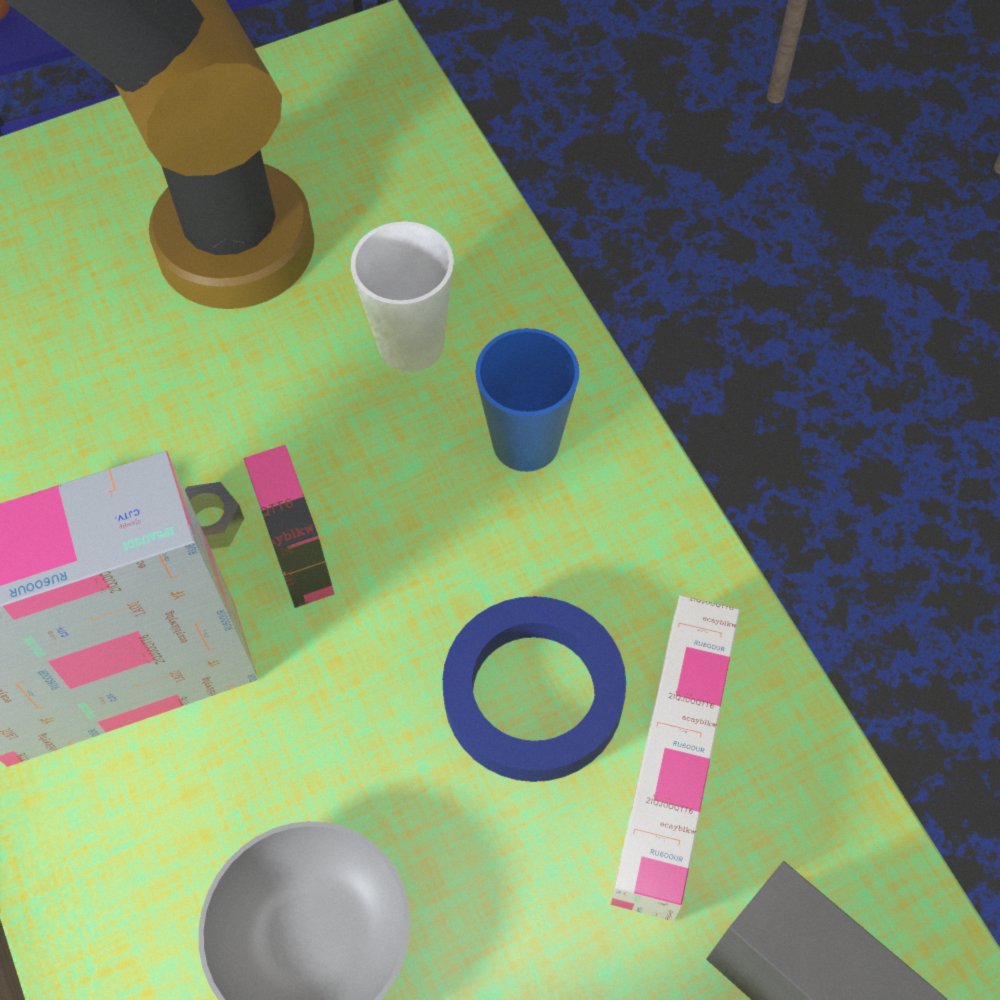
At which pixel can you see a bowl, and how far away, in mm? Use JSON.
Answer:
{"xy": [305, 918], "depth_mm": 795}

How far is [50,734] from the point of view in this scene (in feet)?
2.703

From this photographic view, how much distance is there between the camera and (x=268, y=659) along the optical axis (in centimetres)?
87.4

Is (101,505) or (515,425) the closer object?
(101,505)

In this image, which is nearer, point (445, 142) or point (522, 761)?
point (522, 761)

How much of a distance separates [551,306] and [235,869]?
45.3cm

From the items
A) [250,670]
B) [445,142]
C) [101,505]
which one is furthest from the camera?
[445,142]

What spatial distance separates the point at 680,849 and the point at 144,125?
0.531 metres

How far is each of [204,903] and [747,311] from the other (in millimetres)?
1488

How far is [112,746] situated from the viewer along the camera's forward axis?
848 mm

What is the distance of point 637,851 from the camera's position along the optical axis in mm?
770

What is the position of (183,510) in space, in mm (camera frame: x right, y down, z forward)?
(-161, 5, 701)

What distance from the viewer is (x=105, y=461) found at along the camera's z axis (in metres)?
0.943

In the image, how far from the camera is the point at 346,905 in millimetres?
798

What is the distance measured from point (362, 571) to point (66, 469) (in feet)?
0.722

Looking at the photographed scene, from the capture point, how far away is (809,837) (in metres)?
0.819

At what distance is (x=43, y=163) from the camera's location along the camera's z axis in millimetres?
1068

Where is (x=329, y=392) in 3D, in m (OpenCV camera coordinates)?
(-0.120, -0.076, 0.967)
